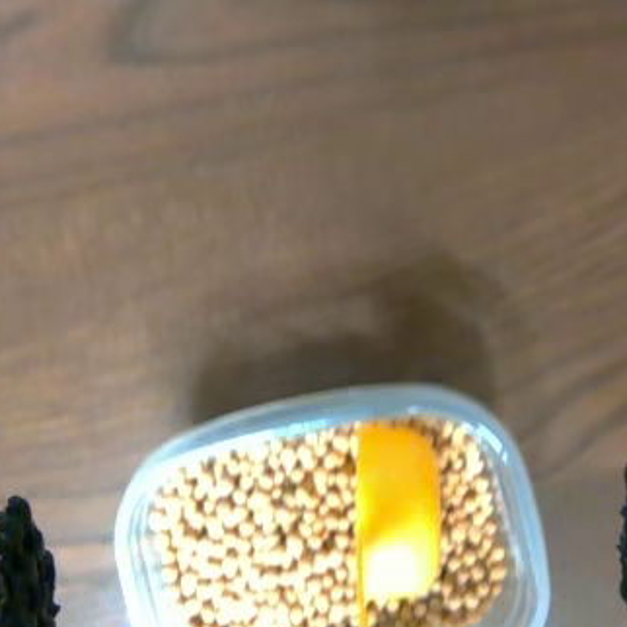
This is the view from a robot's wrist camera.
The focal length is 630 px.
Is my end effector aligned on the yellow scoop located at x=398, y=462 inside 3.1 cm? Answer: nope
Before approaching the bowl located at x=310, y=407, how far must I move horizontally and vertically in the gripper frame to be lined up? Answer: Aligning the claw with the bowl located at x=310, y=407 in the gripper's frame takes 0.1 cm left and 6.3 cm down.
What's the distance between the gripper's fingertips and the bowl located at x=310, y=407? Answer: The Euclidean distance from the gripper fingertips to the bowl located at x=310, y=407 is 14.9 cm.
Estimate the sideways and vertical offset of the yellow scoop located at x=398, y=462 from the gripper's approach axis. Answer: The alignment correction needed for the yellow scoop located at x=398, y=462 in gripper coordinates is 3.0 cm right and 7.2 cm down.
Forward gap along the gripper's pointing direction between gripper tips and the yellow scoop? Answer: Measured along the approach axis, the fingertips are short of the yellow scoop by 11.4 cm.
